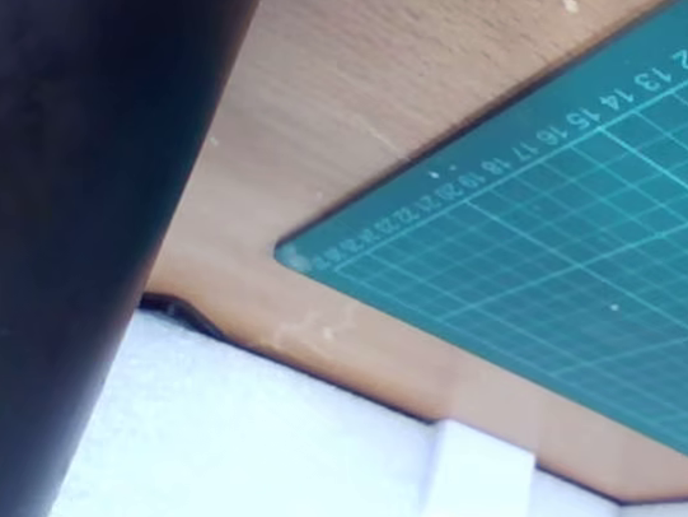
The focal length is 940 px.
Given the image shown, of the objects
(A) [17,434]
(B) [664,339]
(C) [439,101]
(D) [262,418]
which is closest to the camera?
(A) [17,434]

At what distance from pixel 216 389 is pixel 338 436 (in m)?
0.08

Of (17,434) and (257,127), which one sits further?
(257,127)

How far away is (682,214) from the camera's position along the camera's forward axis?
1.069 ft

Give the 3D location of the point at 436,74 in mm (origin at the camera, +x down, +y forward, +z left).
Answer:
(-58, 301, -29)

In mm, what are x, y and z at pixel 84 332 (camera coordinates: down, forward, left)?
(11, 147, 38)

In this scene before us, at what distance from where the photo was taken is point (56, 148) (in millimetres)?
142

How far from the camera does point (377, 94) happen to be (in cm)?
31.9

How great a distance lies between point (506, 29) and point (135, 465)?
1.149ft

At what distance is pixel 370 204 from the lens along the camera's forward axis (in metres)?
0.39

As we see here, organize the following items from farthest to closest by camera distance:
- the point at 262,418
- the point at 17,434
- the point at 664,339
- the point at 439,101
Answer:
the point at 262,418
the point at 664,339
the point at 439,101
the point at 17,434

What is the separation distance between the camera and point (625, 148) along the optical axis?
301 mm

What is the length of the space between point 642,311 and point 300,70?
18.3cm

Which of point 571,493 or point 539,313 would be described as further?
point 571,493

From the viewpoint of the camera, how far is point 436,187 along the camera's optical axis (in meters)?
0.36

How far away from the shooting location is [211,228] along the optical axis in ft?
1.49

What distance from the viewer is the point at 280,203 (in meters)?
0.41

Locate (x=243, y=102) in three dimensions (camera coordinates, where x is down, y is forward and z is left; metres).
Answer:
(-0.056, 0.349, 0.036)

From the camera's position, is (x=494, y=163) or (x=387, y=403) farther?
(x=387, y=403)

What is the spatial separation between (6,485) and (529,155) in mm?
225

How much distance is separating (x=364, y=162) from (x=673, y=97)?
0.13 meters

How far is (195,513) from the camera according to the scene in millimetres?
534
